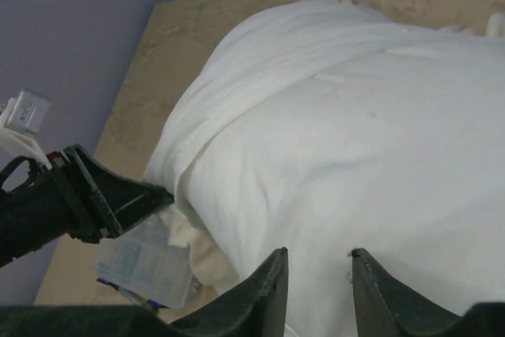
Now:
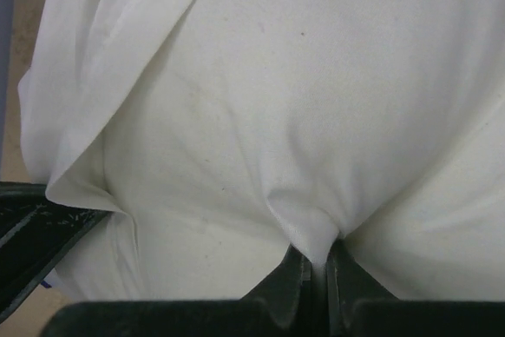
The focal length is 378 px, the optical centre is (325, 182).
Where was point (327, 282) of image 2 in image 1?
on the gripper
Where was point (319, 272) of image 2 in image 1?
on the gripper
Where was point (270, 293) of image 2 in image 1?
on the gripper
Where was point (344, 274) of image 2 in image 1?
on the gripper
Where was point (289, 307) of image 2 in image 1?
on the gripper
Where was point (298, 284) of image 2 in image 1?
on the gripper
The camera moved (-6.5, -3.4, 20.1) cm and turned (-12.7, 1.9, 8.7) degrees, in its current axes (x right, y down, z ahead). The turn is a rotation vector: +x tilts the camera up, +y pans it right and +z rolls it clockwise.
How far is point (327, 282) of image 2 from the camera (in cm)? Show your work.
Match in image 1: it moves with the camera, so can't triangulate
Depth by eye ≈ 9.8 cm
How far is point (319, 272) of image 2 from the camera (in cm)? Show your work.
Match in image 1: it moves with the camera, so can't triangulate
Depth by eye ≈ 10.5 cm
